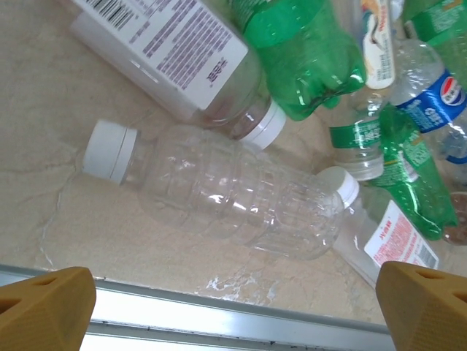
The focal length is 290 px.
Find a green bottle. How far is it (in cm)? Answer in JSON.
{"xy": [311, 61], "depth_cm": 17.1}
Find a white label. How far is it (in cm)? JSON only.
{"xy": [179, 38], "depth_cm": 16.3}
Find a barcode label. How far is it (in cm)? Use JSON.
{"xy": [114, 11], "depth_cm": 14.7}
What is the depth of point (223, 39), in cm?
17.3
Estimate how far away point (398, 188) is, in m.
0.26
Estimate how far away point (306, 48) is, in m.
0.17
